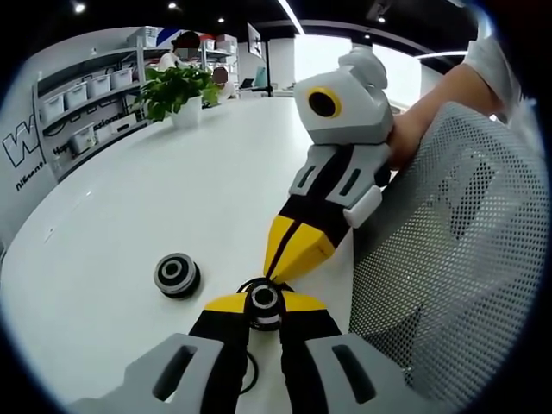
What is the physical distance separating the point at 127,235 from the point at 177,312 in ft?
0.47

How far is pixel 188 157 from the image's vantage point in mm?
379

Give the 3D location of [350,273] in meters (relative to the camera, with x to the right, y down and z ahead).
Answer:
(0.073, 0.060, 0.154)

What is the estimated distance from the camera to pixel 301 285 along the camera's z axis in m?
0.15

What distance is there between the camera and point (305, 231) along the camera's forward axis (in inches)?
4.66

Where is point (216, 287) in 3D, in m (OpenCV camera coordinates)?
(-0.050, 0.069, 0.146)

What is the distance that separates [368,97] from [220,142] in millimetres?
412

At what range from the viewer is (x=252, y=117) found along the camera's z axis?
2.251 ft

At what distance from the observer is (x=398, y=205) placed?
0.16 meters

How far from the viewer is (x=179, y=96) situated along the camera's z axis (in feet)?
1.72

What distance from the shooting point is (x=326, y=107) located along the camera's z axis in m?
0.12

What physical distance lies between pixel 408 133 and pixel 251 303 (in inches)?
8.37

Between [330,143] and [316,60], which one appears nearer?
[330,143]

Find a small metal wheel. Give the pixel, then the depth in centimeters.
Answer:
(265,300), 12.5 centimeters

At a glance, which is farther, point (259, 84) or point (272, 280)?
point (259, 84)

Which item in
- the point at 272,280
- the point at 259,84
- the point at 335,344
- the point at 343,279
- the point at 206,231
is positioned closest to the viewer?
the point at 335,344

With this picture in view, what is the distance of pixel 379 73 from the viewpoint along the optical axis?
0.304 ft

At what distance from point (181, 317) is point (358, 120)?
8.27 inches
